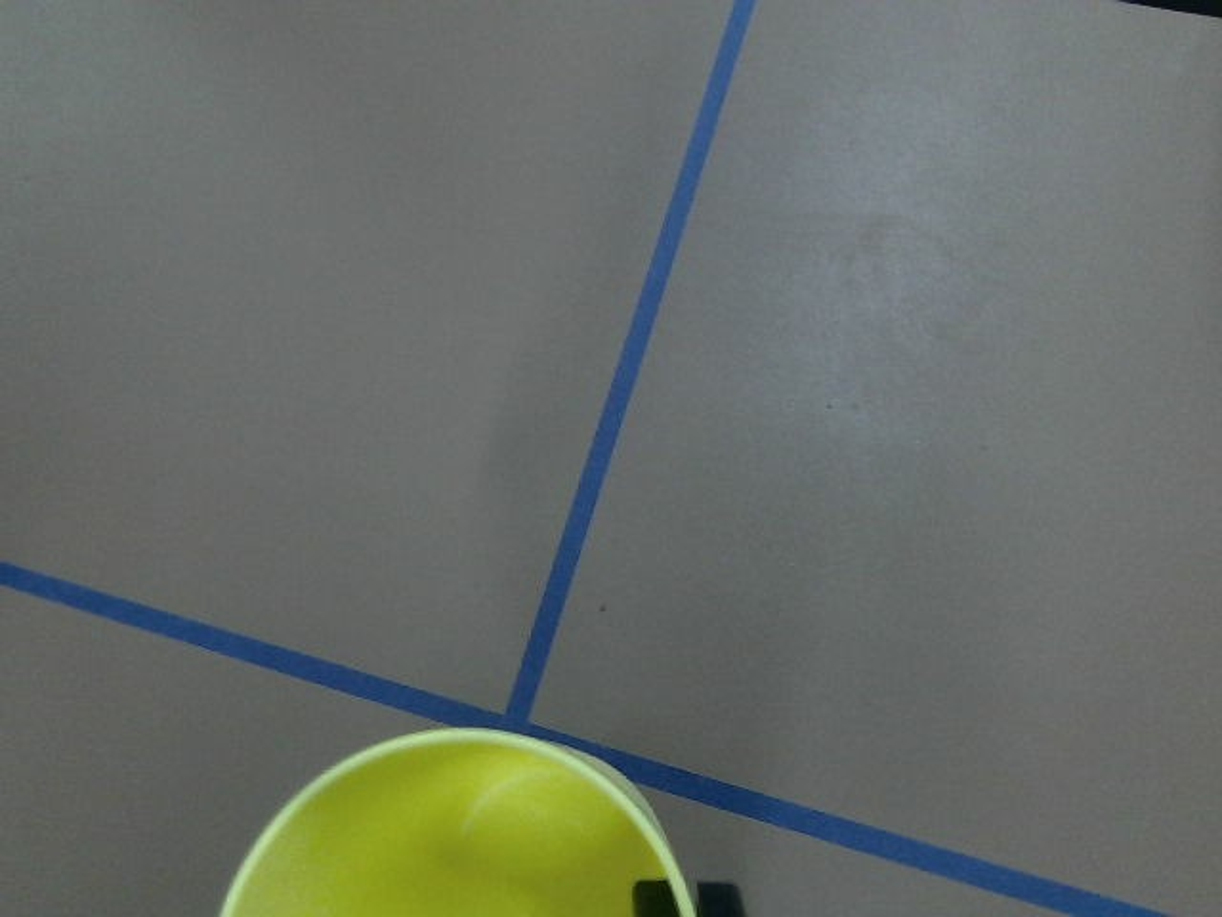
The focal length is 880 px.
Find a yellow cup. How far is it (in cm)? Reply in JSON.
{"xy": [443, 822], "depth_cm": 20.4}
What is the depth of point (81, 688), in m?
0.362
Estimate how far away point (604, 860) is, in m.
0.212
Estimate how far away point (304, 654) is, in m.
0.362
